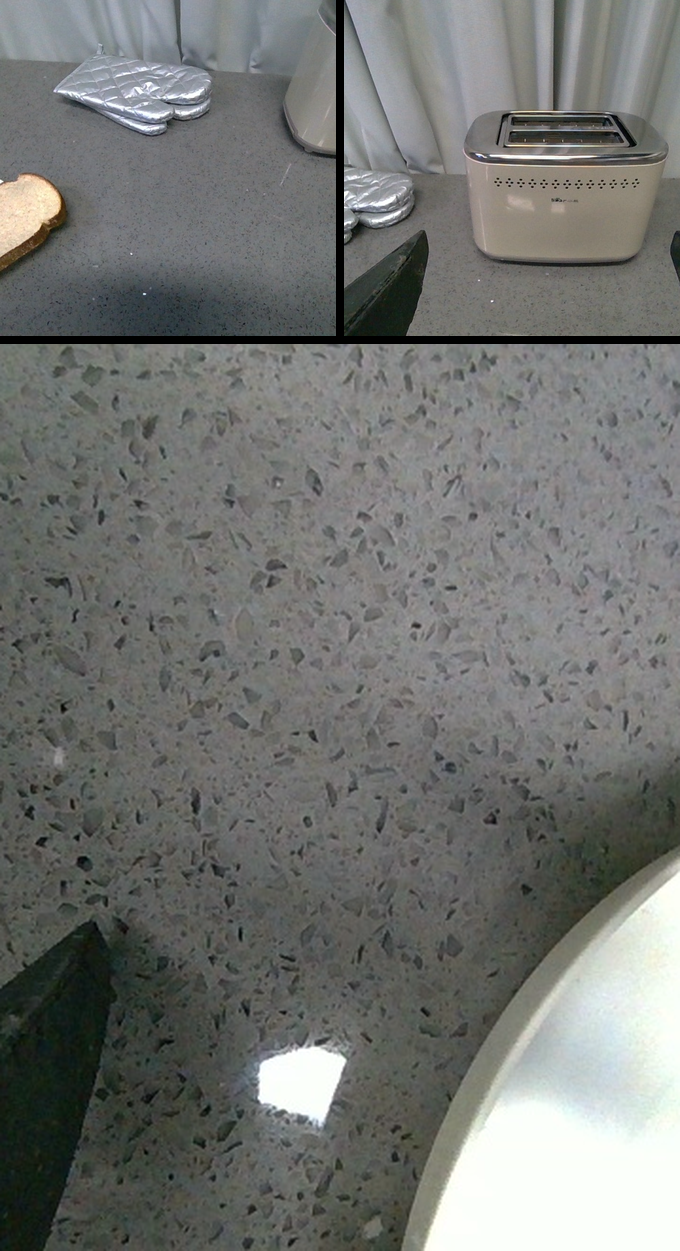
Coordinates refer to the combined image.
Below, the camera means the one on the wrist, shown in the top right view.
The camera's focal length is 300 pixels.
**Question:** Measure the sideways offset of the toaster at <567, 206> from the jaws.
**Answer:** Best guess: 4.9cm to the right.

**Question:** Would the toaster at <567, 206> remain out ahead of the end effector after it moves 30cm forward? True or false?
**Answer:** false

